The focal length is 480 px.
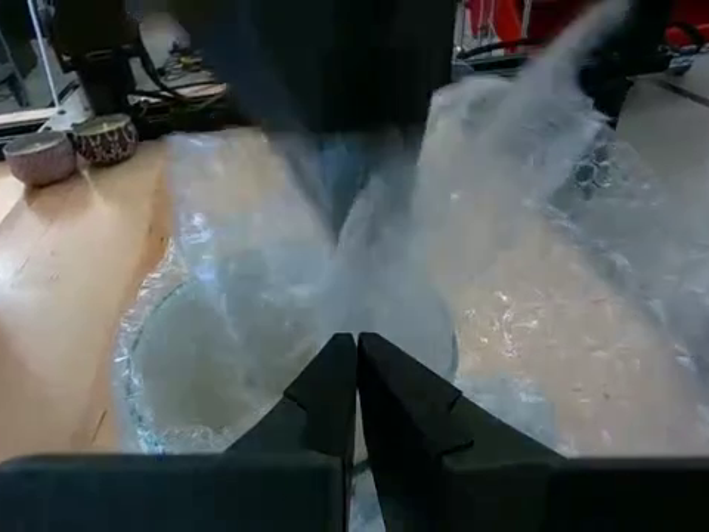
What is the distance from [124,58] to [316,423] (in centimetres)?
50.0

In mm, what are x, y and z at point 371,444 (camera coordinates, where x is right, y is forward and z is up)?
(3, 91, -34)

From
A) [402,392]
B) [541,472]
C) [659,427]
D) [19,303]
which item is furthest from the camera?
[19,303]

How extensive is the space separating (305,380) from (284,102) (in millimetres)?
50

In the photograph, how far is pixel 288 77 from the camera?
0.086m

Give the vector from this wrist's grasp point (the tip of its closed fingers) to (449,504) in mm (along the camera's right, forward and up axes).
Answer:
(11, -54, -7)

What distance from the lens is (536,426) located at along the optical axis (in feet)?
0.655

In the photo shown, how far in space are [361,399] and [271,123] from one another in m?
0.057

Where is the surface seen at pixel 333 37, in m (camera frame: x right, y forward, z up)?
(-0.004, 0.086, 0.041)

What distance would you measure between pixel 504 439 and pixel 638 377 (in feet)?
0.621

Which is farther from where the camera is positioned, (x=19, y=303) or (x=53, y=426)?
(x=19, y=303)

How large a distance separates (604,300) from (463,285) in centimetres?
7.0

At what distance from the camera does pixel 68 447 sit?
206 mm

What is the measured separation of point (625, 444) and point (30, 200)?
0.447m

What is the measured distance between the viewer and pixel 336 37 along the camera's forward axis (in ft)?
0.284

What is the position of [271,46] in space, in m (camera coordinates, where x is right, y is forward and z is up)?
(-0.015, 0.083, 0.038)

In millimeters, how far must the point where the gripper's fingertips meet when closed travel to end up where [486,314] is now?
157

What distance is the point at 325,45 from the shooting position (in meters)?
0.086

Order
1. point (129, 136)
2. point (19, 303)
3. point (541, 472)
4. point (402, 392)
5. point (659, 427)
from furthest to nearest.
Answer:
1. point (129, 136)
2. point (19, 303)
3. point (659, 427)
4. point (402, 392)
5. point (541, 472)

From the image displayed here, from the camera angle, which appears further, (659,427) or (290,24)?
(659,427)

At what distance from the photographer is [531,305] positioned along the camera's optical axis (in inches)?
10.08

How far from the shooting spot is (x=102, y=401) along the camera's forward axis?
0.741ft

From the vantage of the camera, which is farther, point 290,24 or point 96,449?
point 96,449

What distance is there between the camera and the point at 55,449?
205 millimetres

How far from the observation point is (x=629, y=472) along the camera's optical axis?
3.6cm

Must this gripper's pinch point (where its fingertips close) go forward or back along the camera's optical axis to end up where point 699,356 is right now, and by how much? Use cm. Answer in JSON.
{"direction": "forward", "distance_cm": 11.6}

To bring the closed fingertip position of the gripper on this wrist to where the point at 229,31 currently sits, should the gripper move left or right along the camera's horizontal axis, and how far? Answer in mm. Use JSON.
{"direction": "left", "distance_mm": 22}
